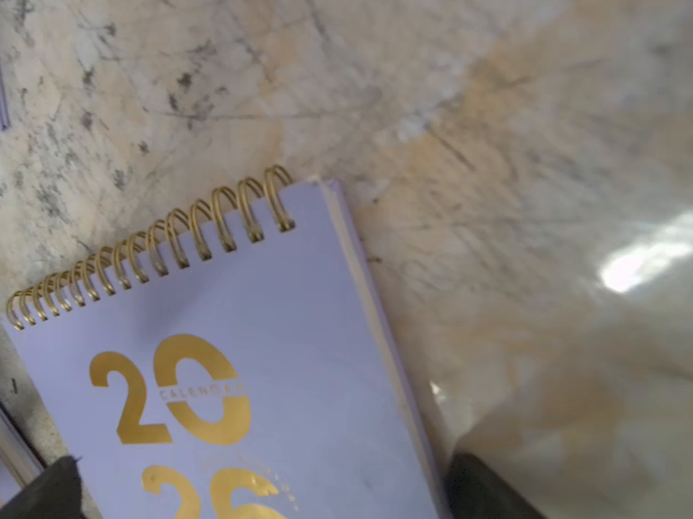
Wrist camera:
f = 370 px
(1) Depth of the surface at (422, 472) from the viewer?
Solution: Roughly 0.094 m from the viewpoint.
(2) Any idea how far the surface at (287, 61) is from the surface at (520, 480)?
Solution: Somewhere around 0.109 m.
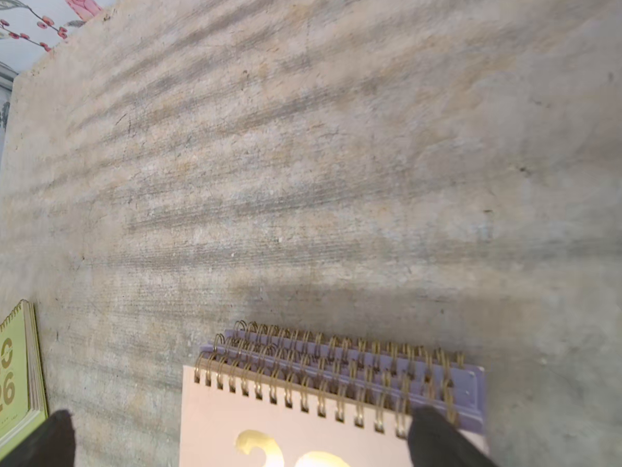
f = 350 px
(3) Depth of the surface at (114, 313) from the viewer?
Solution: Roughly 0.334 m from the viewpoint.
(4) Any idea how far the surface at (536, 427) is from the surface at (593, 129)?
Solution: Somewhere around 0.139 m.
